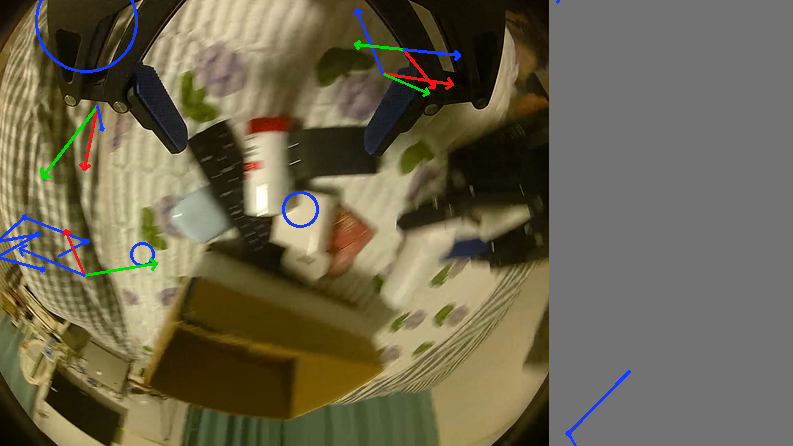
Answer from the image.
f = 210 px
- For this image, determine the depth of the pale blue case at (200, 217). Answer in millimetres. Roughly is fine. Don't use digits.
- One hundred eighty-six millimetres
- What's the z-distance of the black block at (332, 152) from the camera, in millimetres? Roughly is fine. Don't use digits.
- One hundred forty-six millimetres
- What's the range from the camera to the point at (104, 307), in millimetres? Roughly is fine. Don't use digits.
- Two hundred sixteen millimetres
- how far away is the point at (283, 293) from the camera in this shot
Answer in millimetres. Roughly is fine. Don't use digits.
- One hundred eighty-eight millimetres
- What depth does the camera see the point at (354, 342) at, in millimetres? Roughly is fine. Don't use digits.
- One hundred seventy-one millimetres
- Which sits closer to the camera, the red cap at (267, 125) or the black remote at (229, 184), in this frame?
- The red cap
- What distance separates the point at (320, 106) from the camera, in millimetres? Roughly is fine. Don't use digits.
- One hundred fifty-four millimetres
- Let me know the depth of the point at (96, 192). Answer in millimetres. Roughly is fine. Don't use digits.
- One hundred fifty-six millimetres
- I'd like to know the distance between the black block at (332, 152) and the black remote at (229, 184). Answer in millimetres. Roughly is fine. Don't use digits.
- Eighty-seven millimetres
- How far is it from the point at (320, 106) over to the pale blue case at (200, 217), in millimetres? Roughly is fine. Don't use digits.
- One hundred forty-three millimetres
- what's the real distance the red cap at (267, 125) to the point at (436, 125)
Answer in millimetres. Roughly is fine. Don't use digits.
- One hundred fifty-nine millimetres
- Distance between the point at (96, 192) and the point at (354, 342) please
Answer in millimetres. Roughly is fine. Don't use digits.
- Two hundred ninety-nine millimetres
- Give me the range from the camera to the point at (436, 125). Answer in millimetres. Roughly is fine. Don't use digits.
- One hundred forty-three millimetres
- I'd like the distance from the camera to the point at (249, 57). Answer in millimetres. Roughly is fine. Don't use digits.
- One hundred thirty-three millimetres
